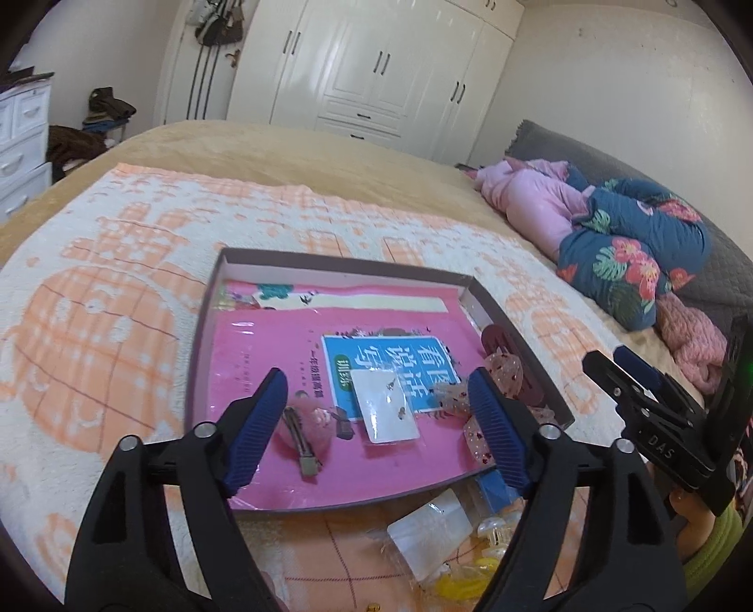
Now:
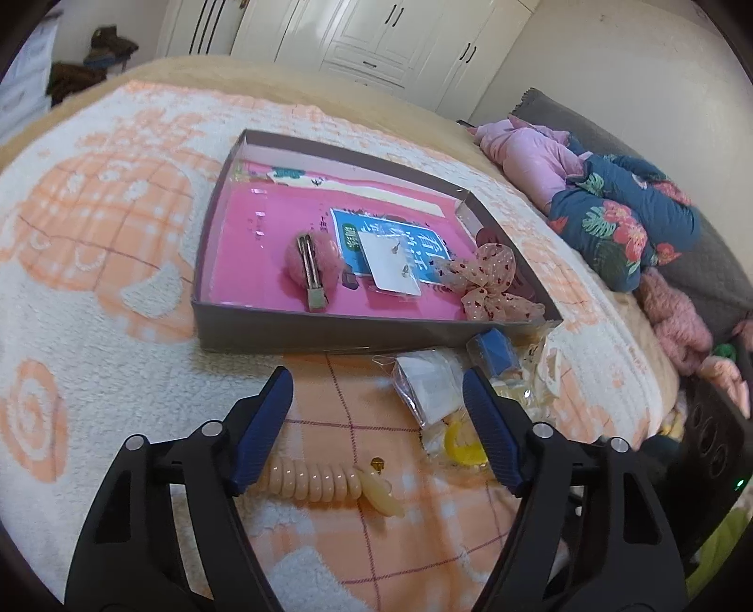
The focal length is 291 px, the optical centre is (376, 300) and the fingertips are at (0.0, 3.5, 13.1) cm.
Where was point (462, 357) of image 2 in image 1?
[462, 496]
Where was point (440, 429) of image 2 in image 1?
[435, 571]
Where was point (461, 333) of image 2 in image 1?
[460, 480]
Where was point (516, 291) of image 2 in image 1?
[525, 396]
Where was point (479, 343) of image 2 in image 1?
[479, 485]
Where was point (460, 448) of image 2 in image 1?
[452, 585]
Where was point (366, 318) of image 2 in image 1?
[359, 504]
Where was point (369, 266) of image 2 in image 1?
[363, 415]
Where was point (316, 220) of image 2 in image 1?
[306, 357]
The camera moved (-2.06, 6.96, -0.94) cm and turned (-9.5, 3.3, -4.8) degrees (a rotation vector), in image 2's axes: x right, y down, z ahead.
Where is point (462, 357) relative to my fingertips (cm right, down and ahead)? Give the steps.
Match in image 1: (462, 496)
Lens distortion: too large to triangulate
Depth by eye: about 18.9 cm
Right of the camera: about 5.9 cm
Down from the camera: about 3.9 cm
Offset = (right, down, depth) - fingertips = (5.9, 3.9, 18.9) - (0.0, 3.5, 13.1) = (5.9, 0.4, 5.8) cm
Between the fingers? no
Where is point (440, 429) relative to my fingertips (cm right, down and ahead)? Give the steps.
Match in image 1: (435, 571)
Lens distortion: too large to triangulate
Depth by eye: about 13.3 cm
Right of the camera: about 3.2 cm
Down from the camera: about 6.5 cm
Offset = (right, down, depth) - fingertips = (3.2, 6.5, 13.3) - (0.0, 3.5, 13.1) = (3.2, 3.0, 0.2) cm
Between the fingers? no
